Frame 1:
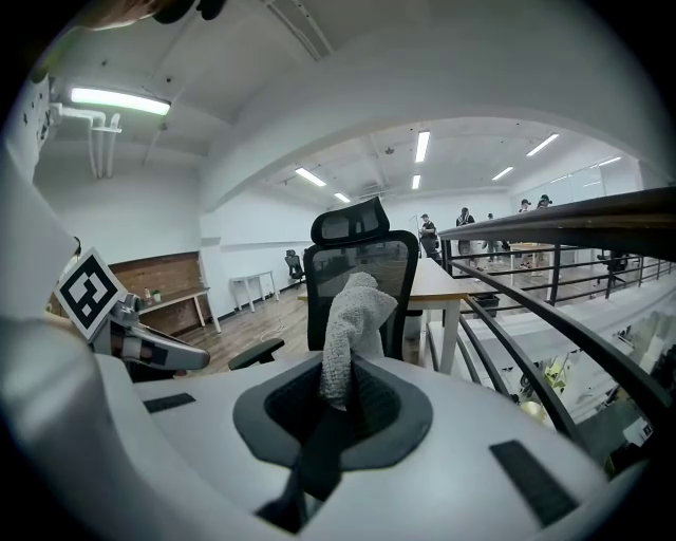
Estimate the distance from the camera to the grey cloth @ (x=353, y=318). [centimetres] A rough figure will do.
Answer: 11
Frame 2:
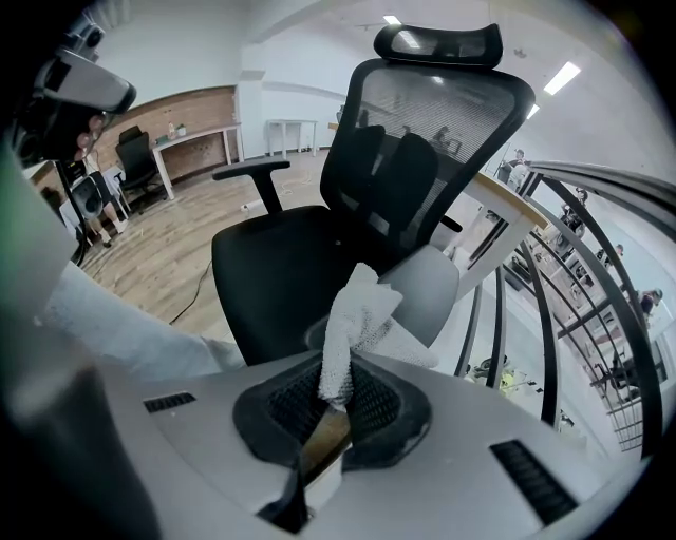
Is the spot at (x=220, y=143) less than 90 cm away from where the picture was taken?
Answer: No
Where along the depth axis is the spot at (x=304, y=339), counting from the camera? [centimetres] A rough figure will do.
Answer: 11
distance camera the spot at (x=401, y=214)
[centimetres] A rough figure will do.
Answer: 38
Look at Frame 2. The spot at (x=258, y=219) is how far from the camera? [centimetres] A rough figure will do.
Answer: 49
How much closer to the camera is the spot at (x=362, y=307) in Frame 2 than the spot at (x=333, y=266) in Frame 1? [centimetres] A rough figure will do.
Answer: 56
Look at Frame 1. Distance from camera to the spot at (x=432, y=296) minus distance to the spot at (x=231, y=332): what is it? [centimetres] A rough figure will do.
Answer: -150
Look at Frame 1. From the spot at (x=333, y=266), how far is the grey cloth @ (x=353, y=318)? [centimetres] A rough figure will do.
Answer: 58
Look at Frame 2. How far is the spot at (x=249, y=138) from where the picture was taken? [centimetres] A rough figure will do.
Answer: 208
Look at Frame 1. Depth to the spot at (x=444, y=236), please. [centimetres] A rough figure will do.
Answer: 111
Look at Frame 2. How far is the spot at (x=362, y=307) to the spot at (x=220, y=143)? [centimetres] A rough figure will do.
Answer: 345
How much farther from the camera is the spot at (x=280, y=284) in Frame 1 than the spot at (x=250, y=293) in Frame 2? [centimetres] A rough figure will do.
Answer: 397
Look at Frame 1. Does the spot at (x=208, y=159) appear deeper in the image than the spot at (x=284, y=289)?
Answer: No
